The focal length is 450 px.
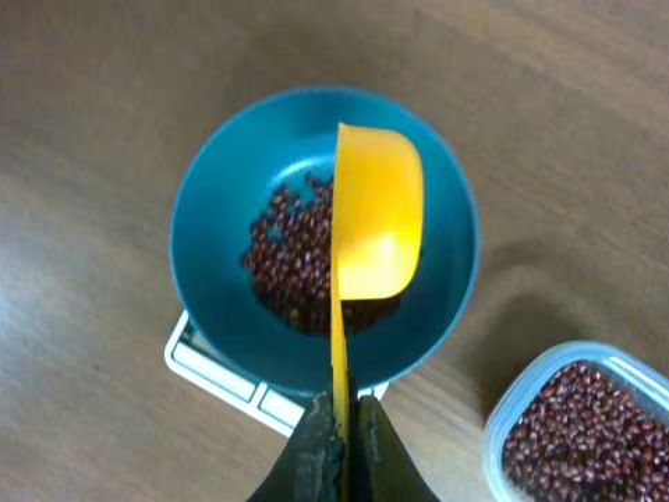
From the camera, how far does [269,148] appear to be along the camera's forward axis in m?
0.29

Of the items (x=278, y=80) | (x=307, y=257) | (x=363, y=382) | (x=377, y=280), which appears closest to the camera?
(x=377, y=280)

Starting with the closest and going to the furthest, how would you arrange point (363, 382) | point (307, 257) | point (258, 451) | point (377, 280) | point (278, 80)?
point (377, 280) → point (363, 382) → point (307, 257) → point (258, 451) → point (278, 80)

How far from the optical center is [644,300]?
33.1cm

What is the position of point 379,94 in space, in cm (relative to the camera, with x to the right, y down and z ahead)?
(3.6, -12.5, 35.8)

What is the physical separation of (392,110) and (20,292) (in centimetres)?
31.9

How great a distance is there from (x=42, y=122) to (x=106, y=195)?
0.08m

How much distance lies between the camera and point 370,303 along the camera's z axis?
303 mm

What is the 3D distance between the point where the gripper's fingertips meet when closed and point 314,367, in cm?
17.9

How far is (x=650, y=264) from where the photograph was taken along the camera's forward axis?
1.094 ft

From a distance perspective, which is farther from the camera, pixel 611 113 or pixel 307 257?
pixel 611 113

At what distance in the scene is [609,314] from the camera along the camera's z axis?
1.089 feet

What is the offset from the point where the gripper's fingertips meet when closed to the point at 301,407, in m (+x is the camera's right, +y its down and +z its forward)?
(-0.026, 0.077, 0.228)

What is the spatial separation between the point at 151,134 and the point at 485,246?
27.8 cm

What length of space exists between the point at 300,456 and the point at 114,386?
0.34 m

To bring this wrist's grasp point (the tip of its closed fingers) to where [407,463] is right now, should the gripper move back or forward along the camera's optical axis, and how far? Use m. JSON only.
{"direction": "back", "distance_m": 0.031}

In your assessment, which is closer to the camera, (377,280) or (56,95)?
(377,280)

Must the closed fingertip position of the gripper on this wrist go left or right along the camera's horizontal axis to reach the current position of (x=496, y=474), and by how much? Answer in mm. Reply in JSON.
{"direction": "right", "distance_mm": 91}

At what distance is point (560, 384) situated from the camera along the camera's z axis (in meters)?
0.29

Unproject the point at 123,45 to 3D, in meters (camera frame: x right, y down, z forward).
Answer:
(-0.173, -0.168, 0.374)

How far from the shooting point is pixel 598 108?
346mm

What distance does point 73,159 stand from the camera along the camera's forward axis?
36.8 centimetres

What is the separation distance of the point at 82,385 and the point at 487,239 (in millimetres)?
330

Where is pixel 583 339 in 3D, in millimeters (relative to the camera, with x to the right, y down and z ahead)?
(187, 67, 331)

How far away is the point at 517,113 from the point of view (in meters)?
0.35

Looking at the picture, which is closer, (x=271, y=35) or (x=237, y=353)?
(x=237, y=353)

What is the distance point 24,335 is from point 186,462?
0.526 feet
